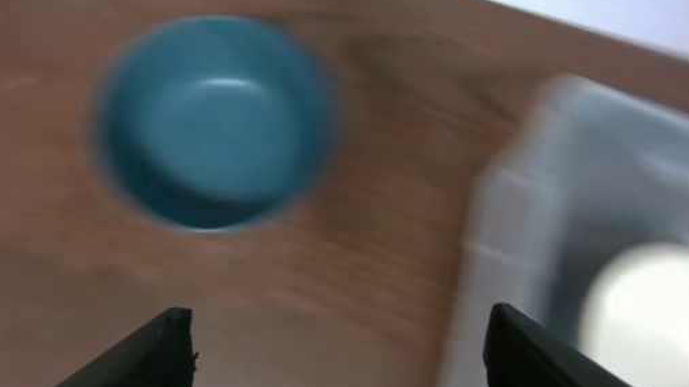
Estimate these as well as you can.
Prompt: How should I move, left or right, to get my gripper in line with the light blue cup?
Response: left

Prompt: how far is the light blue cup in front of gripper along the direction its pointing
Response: 0.290 m

